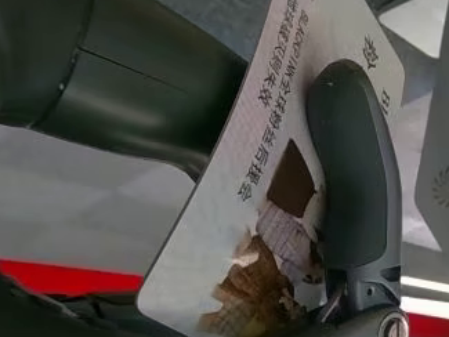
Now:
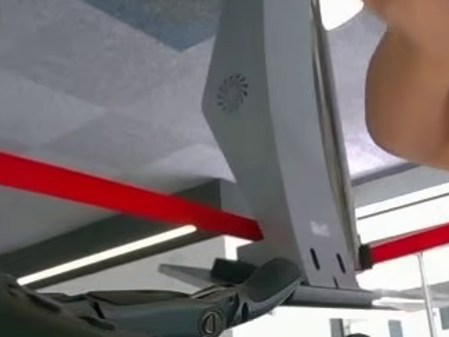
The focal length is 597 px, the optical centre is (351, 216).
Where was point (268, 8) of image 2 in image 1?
out of view
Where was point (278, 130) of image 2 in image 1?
out of view
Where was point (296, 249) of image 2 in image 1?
out of view
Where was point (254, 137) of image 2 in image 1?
out of view
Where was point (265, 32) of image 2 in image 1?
out of view
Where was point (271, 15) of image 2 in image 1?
out of view
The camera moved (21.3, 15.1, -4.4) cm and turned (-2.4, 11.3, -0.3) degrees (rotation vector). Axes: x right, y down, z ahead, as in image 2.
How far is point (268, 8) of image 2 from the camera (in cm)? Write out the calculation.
Match in image 1: out of view, so can't triangulate
Estimated depth ≈ 130.4 cm
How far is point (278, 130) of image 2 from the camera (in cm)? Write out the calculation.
Match in image 1: out of view, so can't triangulate
Estimated depth ≈ 120.4 cm
